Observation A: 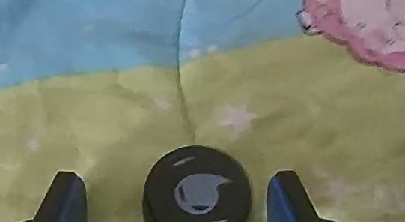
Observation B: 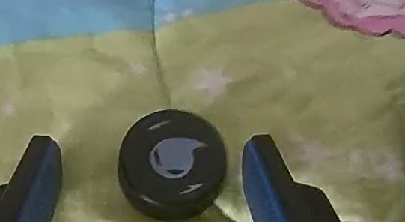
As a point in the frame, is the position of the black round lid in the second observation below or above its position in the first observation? above
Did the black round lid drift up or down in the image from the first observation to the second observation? up
